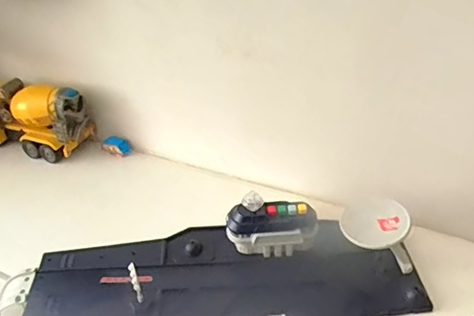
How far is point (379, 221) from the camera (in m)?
0.64
